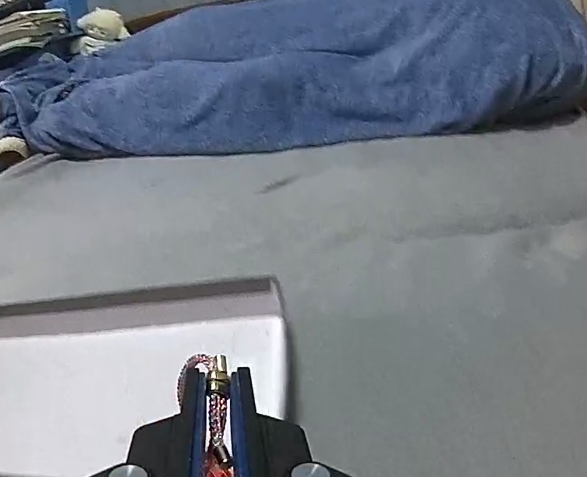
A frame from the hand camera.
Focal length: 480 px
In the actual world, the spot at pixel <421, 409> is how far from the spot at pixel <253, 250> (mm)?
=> 278 mm
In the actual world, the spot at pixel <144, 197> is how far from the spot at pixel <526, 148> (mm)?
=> 627 mm
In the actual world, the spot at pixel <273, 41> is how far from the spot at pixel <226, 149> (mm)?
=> 310 mm
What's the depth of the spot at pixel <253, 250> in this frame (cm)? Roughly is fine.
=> 51 cm
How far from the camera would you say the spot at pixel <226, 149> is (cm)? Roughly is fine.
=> 98 cm
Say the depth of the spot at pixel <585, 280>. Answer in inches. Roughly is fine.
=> 15 in
